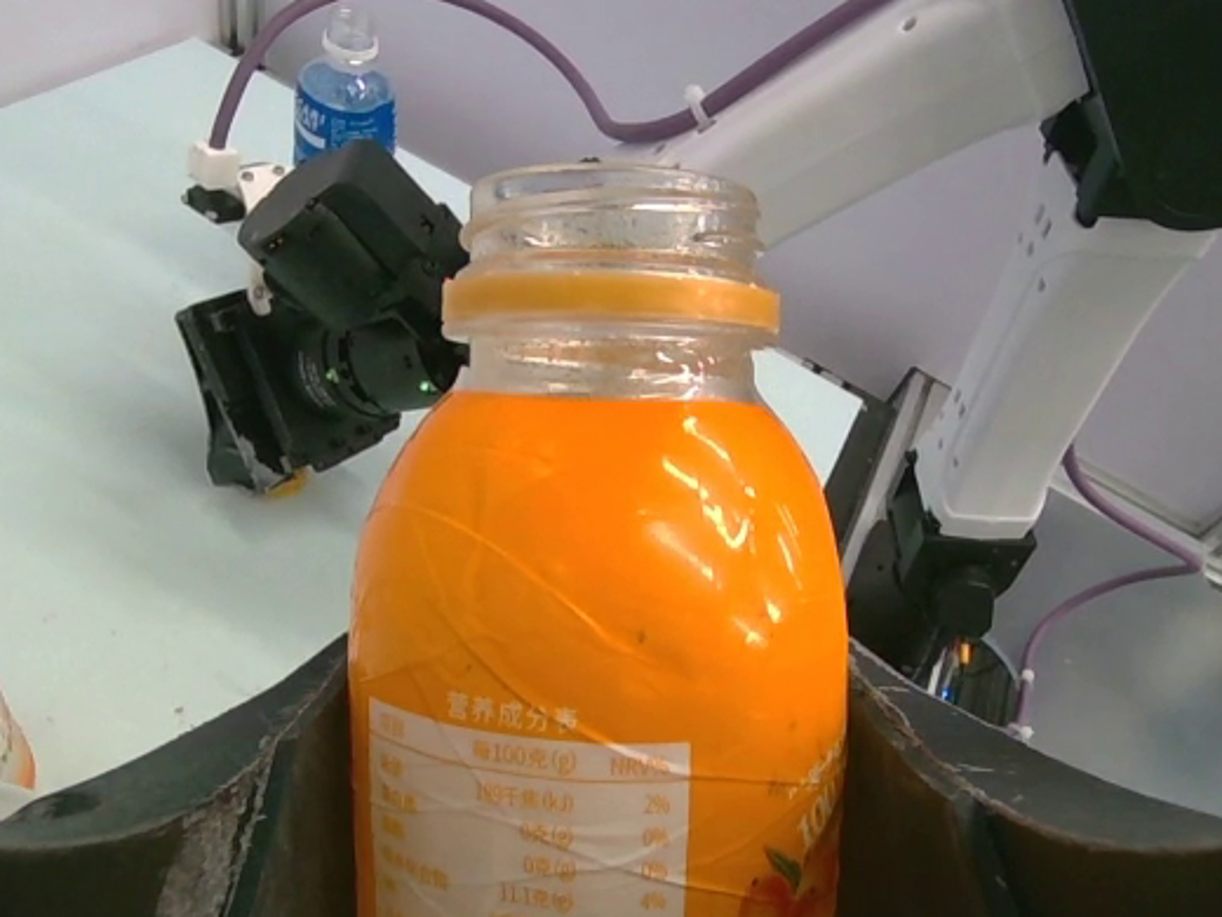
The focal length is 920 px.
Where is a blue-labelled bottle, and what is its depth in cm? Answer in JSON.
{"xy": [346, 97], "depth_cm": 54.7}
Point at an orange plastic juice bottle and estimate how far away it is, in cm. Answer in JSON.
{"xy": [595, 645], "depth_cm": 8.6}
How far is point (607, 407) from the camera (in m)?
0.09
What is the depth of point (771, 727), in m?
0.09
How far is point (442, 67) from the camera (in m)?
0.84
